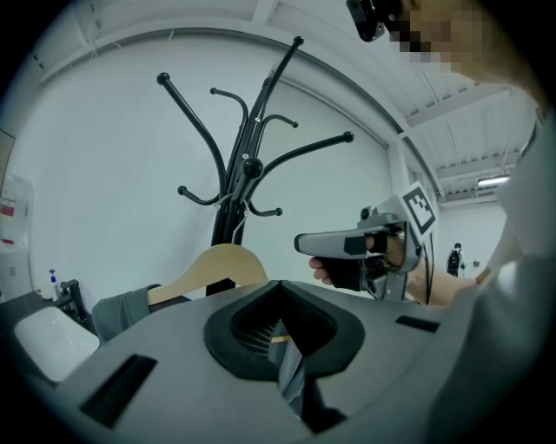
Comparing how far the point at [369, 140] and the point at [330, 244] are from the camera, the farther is the point at [369, 140].
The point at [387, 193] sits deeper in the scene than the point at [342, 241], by 101 centimetres.
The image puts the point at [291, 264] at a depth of 68 centimetres.
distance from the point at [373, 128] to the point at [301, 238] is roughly 175 centimetres
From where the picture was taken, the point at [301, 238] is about 16 centimetres away.
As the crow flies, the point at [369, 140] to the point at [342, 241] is 161 centimetres.
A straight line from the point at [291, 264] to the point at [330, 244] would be 58 centimetres long.
